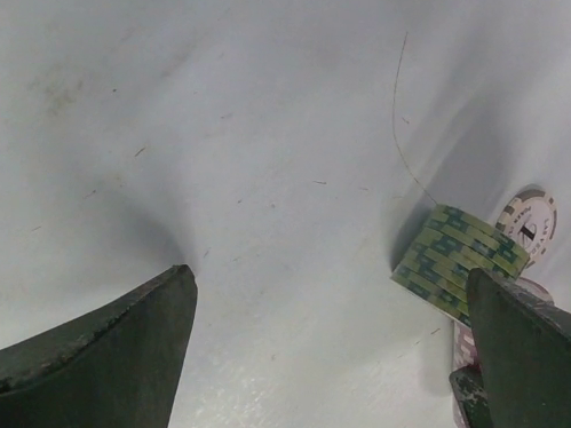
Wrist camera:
The point at (x=89, y=140) is how far from the camera?
A: 8.2 cm
B: 13.4 cm
B
the point at (x=317, y=105) or the point at (x=37, y=159) nearer to camera
A: the point at (x=37, y=159)
B: the point at (x=317, y=105)
A
Any idea how far the point at (x=37, y=159) is from the point at (x=89, y=140)?
1.3 cm
What distance is the point at (x=454, y=237) from the camera at?
A: 10.6 cm
B: 6.8 cm
C: 25.6 cm
D: 16.5 cm
D
what is distance of the point at (x=311, y=385) to the camera
A: 19.4 cm
B: 10.0 cm
C: 37.7 cm
D: 73.0 cm
A
closer to camera: the point at (x=62, y=109) or the point at (x=385, y=298)?
A: the point at (x=385, y=298)
B: the point at (x=62, y=109)
B
If you stretched a string from the point at (x=311, y=385) straight to the point at (x=385, y=298), how long would it be?
A: 4.5 cm
B: 2.8 cm
A
